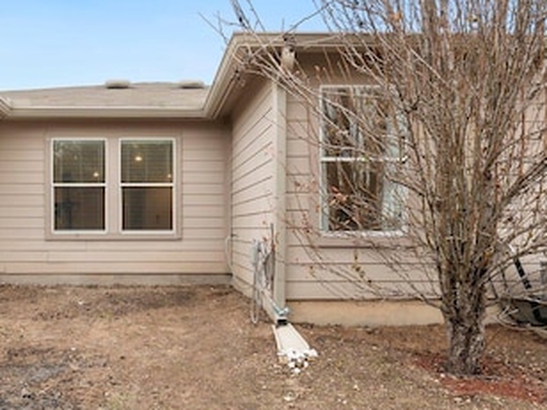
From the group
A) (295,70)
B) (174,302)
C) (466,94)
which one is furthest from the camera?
(174,302)

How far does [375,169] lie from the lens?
4648 mm

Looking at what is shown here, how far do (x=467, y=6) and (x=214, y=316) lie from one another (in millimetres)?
3937

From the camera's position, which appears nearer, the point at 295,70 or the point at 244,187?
the point at 295,70

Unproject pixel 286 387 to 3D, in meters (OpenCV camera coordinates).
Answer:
(0.07, 1.21, 4.11)

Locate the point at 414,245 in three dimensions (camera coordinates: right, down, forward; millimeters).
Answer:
(1034, 297, 4742)

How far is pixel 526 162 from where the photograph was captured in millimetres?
4343

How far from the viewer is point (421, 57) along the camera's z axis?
13.4 feet

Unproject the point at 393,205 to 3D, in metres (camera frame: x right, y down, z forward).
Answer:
(0.99, -0.01, 5.30)

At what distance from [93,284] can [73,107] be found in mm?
2607

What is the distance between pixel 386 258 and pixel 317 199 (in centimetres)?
81

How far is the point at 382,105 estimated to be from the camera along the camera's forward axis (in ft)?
15.2

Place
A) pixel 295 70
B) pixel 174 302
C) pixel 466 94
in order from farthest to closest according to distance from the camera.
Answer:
pixel 174 302 → pixel 295 70 → pixel 466 94

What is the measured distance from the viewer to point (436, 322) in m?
6.04

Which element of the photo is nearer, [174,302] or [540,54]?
[540,54]

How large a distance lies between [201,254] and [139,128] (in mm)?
2086

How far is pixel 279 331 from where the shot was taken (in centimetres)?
530

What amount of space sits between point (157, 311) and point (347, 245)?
7.84ft

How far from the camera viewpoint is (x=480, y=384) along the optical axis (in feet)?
14.2

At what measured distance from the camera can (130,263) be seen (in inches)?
336

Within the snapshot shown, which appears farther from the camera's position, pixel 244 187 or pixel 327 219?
pixel 244 187

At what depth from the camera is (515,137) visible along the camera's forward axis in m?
4.55

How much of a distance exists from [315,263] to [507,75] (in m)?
2.52
